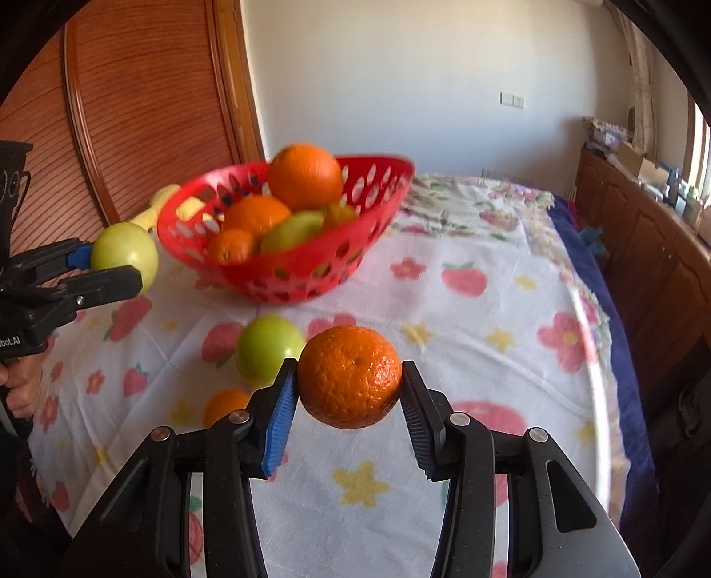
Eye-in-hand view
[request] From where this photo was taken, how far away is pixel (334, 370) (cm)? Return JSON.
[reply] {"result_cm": 10.0}
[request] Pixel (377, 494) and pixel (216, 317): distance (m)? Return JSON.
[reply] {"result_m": 0.211}
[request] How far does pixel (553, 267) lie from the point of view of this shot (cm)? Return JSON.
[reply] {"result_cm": 25.8}
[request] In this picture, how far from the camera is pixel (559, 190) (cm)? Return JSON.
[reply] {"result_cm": 150.4}
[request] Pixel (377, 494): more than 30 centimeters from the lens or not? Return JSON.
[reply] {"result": false}
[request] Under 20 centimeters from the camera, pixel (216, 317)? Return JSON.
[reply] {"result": false}
